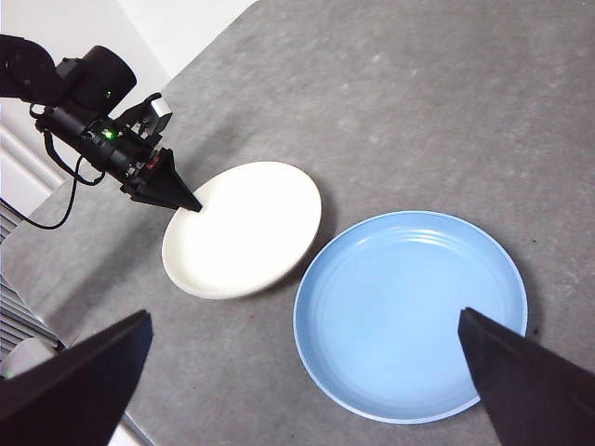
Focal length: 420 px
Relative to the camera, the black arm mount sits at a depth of 17 in.
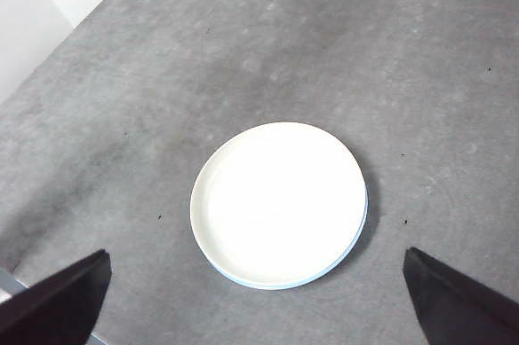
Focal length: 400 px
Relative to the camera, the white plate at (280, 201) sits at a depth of 19 in.
